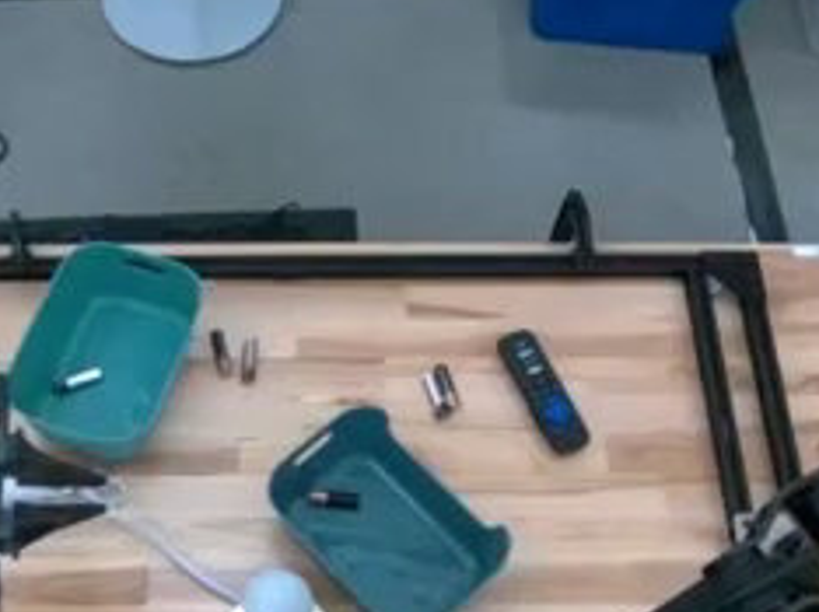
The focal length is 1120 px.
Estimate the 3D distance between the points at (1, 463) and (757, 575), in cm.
53.1
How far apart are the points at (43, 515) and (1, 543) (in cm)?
3.7
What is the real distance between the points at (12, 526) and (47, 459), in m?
0.061
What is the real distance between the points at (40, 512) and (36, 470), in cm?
3.6
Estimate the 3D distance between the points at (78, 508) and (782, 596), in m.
0.487
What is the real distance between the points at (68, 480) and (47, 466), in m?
0.023
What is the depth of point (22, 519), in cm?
81.8
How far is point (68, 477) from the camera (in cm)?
85.7
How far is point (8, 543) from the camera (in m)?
0.821
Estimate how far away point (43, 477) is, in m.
0.862
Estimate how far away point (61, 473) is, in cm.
85.2
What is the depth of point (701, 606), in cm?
67.1
